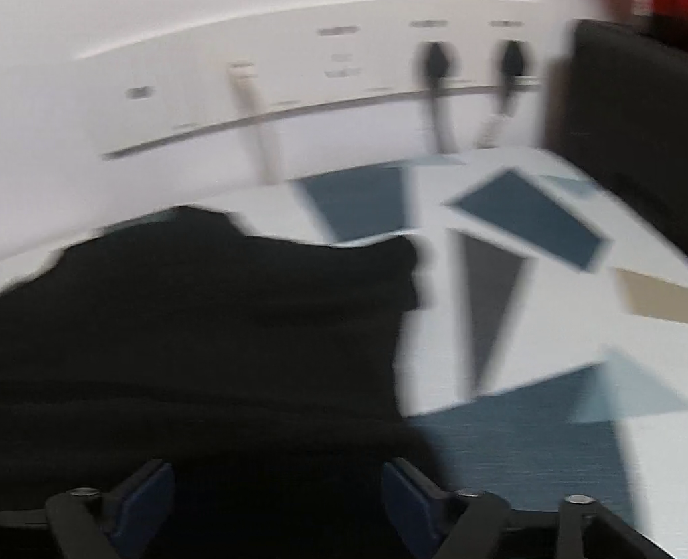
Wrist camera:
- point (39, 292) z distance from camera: 337 millimeters
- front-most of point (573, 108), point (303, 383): Point (303, 383)
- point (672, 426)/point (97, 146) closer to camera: Point (672, 426)
